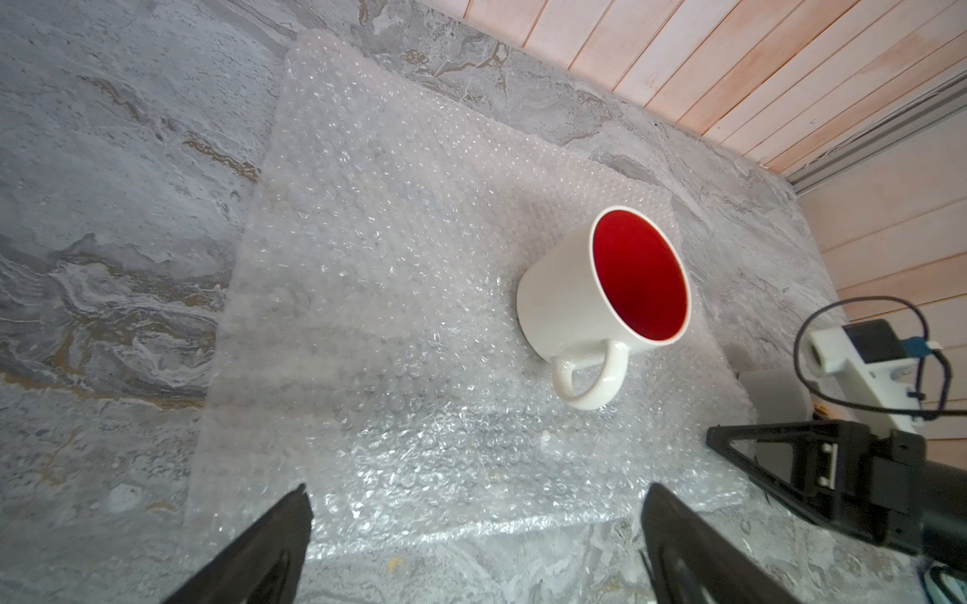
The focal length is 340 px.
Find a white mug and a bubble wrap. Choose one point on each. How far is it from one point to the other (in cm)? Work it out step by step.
White mug: at (575, 311), depth ≈ 20.9 cm
Bubble wrap: at (381, 393), depth ≈ 19.4 cm
Difference across the image ≈ 12.4 cm
Depth difference = 20.9 - 19.4 = 1.5 cm
Distance = sqrt(difference across the image^2 + depth difference^2) = sqrt(12.4^2 + 1.5^2) = 12.5 cm
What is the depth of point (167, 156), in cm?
18.4
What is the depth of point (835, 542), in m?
0.335
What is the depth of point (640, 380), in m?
0.286
